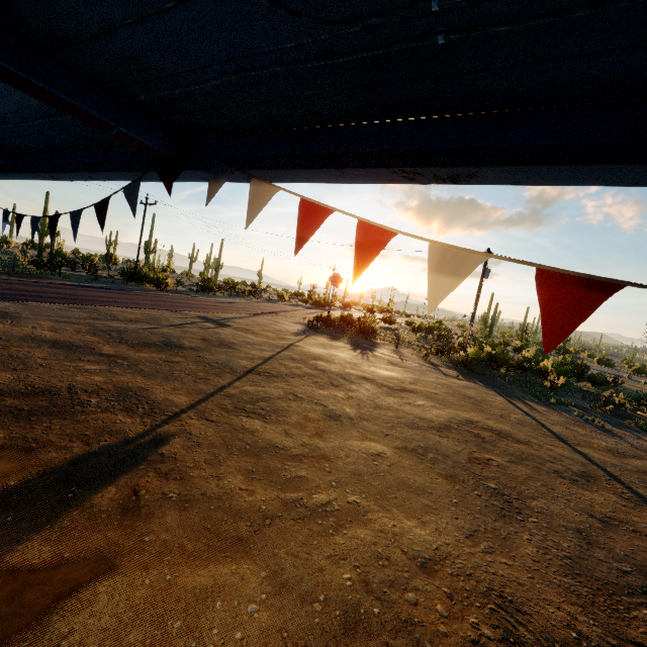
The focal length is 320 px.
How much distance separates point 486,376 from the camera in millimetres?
20609

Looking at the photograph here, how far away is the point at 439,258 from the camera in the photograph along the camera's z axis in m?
1.70

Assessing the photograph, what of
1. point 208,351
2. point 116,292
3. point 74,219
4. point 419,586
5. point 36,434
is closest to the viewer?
point 74,219

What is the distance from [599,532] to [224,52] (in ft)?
28.2

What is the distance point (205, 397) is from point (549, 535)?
7.56m

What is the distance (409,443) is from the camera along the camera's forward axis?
8016 mm

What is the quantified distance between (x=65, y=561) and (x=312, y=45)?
4.98 m

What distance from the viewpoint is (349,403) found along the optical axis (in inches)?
393

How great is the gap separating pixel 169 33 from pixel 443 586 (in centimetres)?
569

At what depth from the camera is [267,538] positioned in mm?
4211

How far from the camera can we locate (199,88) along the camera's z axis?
2.04m

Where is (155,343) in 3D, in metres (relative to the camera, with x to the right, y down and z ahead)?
(-6.19, 0.72, 11.89)

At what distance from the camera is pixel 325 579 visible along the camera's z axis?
3.74 meters

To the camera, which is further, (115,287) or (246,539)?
(115,287)

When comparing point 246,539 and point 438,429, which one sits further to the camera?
point 438,429

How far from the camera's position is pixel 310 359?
1449 centimetres

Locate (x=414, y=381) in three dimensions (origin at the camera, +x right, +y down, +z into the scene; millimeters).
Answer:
(4160, 2643, 14711)

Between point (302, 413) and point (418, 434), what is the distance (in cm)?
314

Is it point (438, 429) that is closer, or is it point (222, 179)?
point (222, 179)

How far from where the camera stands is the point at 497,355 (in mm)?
24500

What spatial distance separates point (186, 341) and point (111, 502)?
9294mm

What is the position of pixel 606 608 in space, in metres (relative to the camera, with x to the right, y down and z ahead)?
(3.64, 3.66, 4.16)

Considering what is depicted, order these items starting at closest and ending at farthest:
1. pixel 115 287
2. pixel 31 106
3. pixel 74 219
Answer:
pixel 31 106
pixel 74 219
pixel 115 287
